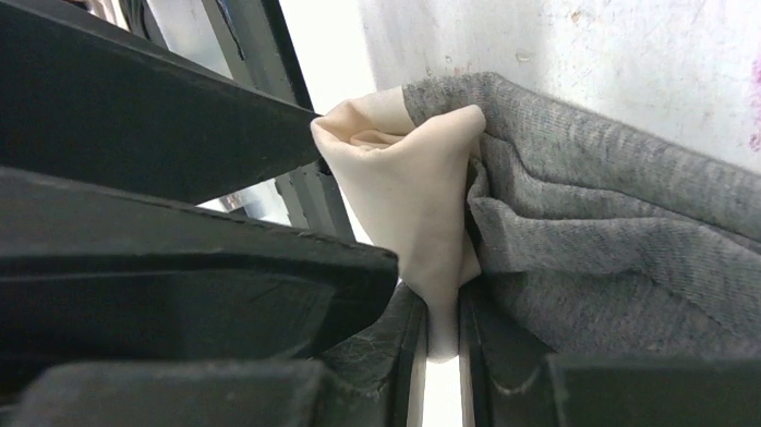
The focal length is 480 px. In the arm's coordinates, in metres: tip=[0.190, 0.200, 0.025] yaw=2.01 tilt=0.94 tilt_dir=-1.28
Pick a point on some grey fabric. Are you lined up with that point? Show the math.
Grey fabric: at (655, 253)
Spot straight below the gripper: (469, 268)
Offset right in the picture ≈ 0.058 m
Offset up in the picture ≈ 0.063 m
Picture right, in the arm's axes = (cos(yaw), sin(yaw)) = (cos(2.01), sin(2.01)) = (-0.425, 0.905)
Picture up, in the arm's axes = (-sin(yaw), cos(yaw)) = (-0.905, -0.425)
Move = offset right × picture right + offset up × picture up = 0.058 × (-0.425, 0.905) + 0.063 × (-0.905, -0.425) = (-0.082, 0.026) m
Goal = tip + move = (0.190, 0.200) + (-0.082, 0.026) = (0.108, 0.226) m
Distance to move = √((-0.082)² + 0.026²) = 0.086 m
Lined up (within 0.02 m)? 0.086 ≥ 0.02, so no
